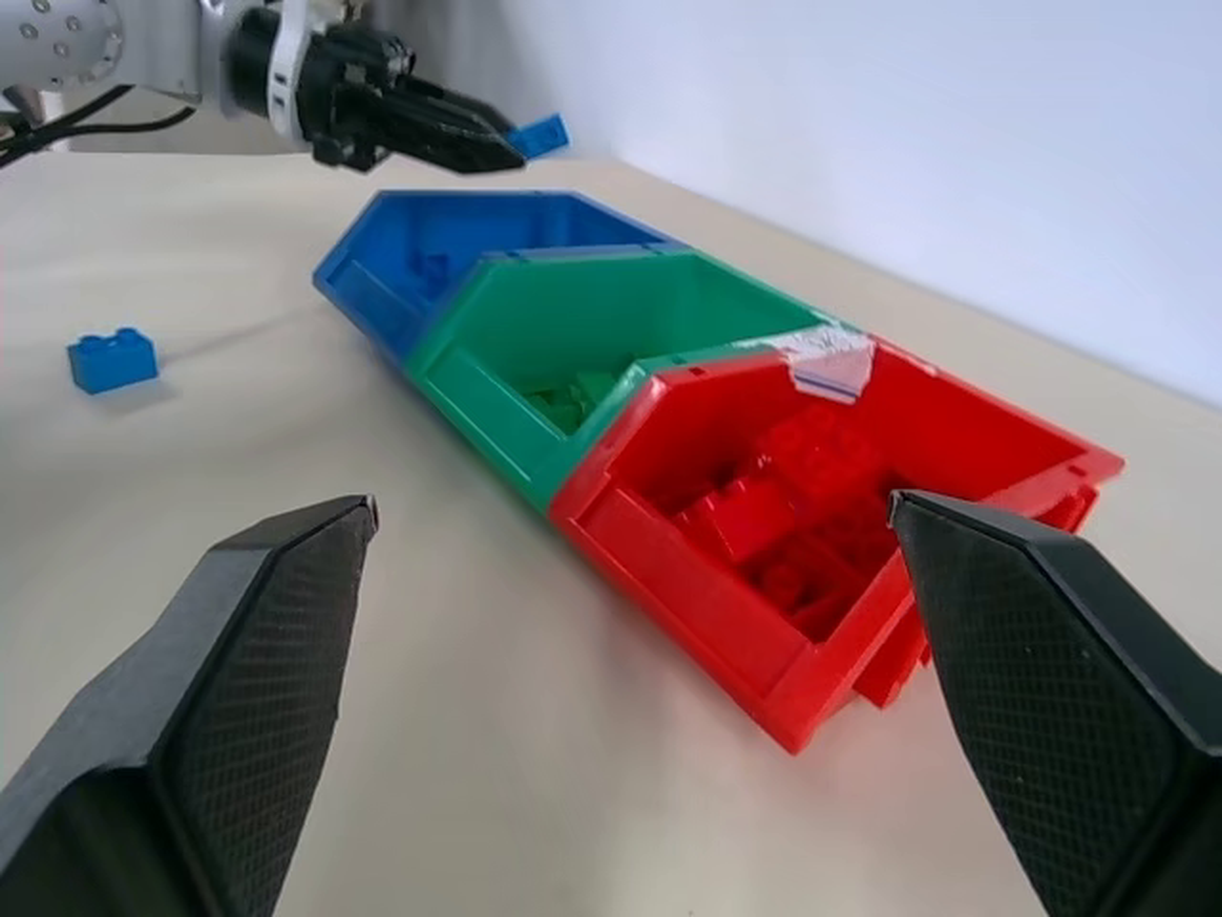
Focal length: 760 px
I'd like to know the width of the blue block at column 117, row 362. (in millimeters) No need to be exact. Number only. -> 23
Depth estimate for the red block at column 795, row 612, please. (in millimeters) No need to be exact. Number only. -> 245
